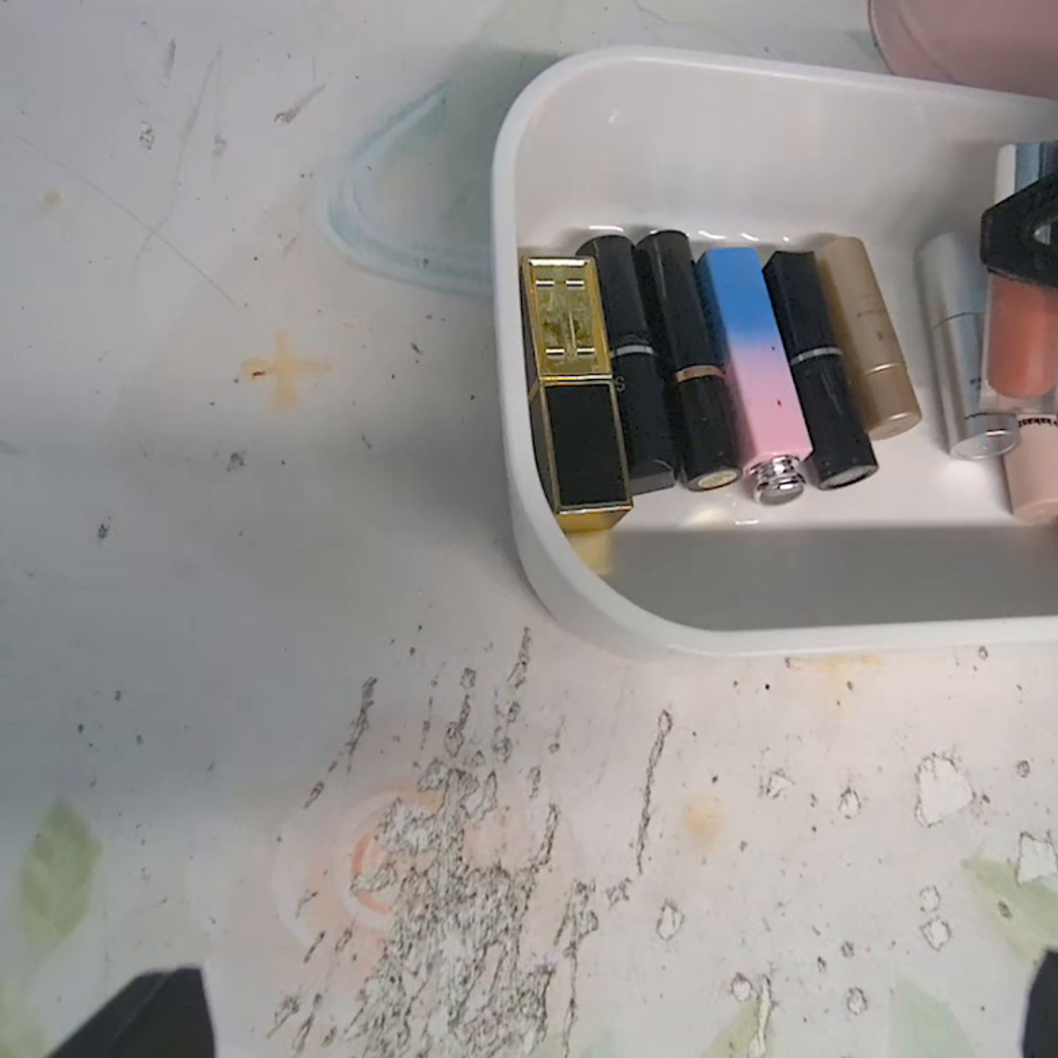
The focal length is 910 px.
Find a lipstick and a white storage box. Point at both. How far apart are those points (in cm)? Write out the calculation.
Lipstick: pixel (838, 460), depth ≈ 29.1 cm
White storage box: pixel (739, 150), depth ≈ 30.0 cm
Difference in the image plane ≈ 10.1 cm
Depth difference = 30.0 − 29.1 = 0.9 cm
Total distance = √(difference in the image plane² + depth difference²) = √(10.1² + 0.9²) = 10.1 cm
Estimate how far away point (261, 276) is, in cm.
27.7
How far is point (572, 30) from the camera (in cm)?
34.2
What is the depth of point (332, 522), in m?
0.258
